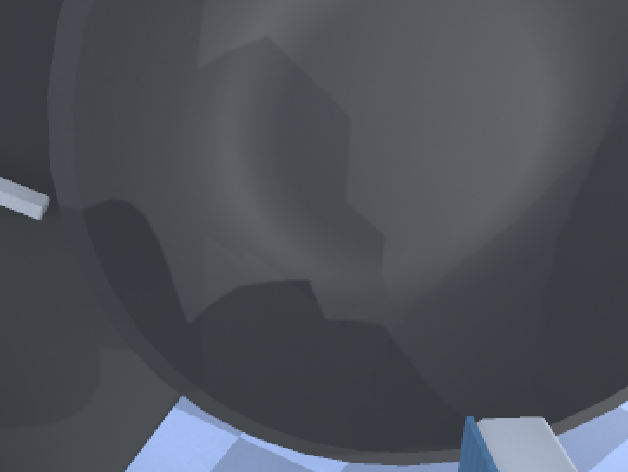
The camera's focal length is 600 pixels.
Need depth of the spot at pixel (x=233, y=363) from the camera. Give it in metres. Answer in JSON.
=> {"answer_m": 0.101}
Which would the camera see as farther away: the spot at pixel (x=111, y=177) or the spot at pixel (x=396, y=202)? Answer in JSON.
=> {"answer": "spot at pixel (x=396, y=202)"}
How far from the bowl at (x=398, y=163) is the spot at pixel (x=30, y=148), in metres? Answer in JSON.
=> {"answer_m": 0.065}
